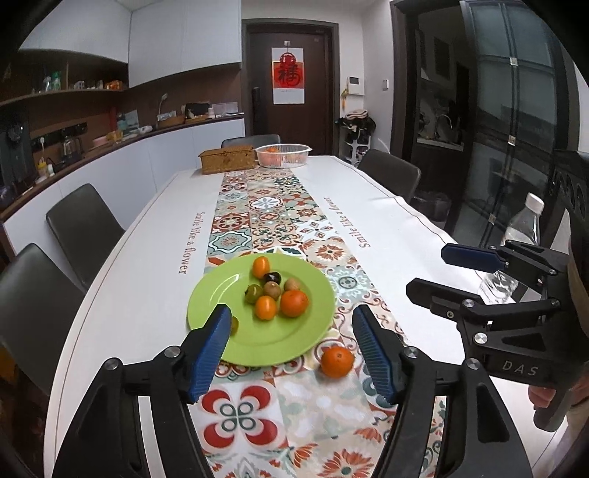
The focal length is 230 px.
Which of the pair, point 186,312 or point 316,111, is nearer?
point 186,312

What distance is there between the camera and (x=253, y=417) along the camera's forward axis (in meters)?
0.200

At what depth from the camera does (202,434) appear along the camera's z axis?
6.89 inches

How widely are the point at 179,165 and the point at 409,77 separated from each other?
85.74 inches

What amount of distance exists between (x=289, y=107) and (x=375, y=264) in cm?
225.4

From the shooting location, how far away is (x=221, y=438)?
0.174 metres

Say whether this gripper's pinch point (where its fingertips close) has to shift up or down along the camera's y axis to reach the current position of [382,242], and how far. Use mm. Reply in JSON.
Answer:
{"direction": "up", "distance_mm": 51}

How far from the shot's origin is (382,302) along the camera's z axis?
1.103 ft

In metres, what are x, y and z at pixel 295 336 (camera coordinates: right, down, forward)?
(0.005, 0.113, 0.281)

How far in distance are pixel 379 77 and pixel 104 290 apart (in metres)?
2.430

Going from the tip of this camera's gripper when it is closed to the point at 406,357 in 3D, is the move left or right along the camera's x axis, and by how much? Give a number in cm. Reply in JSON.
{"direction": "right", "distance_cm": 4.5}

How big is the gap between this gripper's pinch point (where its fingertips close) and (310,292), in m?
0.220

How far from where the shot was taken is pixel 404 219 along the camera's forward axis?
567mm

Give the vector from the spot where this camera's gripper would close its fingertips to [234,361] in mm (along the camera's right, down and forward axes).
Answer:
(-68, 99, 111)

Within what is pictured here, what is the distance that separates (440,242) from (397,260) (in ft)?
0.547

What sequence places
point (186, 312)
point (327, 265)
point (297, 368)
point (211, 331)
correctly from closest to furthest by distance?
point (211, 331) → point (297, 368) → point (186, 312) → point (327, 265)

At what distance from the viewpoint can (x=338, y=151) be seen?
224.2cm

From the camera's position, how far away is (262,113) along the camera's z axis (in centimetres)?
204.2

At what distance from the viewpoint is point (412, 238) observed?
0.491m

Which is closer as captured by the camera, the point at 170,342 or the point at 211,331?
the point at 211,331

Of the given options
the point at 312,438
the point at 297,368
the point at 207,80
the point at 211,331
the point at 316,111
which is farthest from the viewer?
the point at 316,111

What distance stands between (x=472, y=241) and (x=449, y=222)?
0.750ft

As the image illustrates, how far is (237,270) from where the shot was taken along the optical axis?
38.8 centimetres

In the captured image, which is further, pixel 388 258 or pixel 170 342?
pixel 388 258

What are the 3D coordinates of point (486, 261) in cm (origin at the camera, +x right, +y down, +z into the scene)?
(15.3, 0.9, 12.9)

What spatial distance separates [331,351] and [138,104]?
2501mm

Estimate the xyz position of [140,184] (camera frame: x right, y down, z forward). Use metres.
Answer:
(-1.179, -0.515, 1.429)
